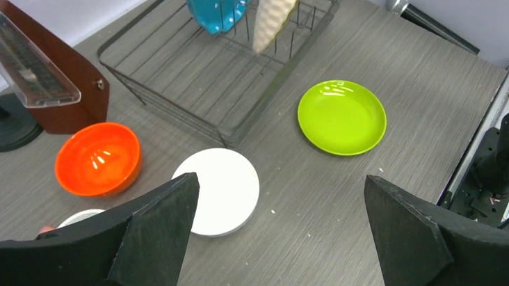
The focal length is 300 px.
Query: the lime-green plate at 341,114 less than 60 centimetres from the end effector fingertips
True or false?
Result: True
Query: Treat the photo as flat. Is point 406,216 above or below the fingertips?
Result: Below
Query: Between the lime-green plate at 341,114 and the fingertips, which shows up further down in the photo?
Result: The fingertips
